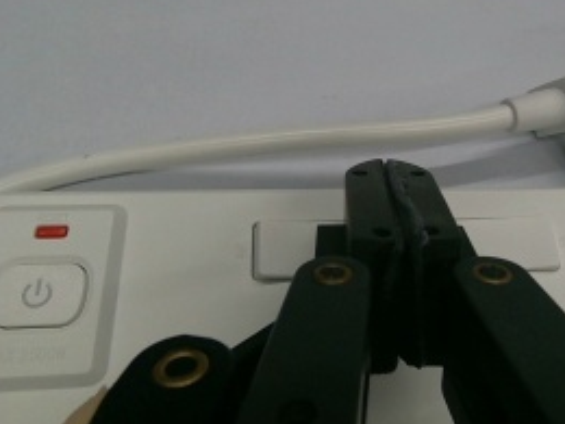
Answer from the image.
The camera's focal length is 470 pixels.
the point at (231, 18) or the point at (407, 262) farther away - the point at (231, 18)
depth margin the point at (429, 11) over the point at (137, 325) - 6.8 centimeters
the point at (55, 109) depth estimate - 15.7 centimeters
the point at (57, 153) depth (from camera) - 15.1 centimeters
spatial distance the point at (55, 109) to the point at (429, 11) - 13.5 centimeters
sensor-to-point at (129, 116) distance - 15.6 centimeters
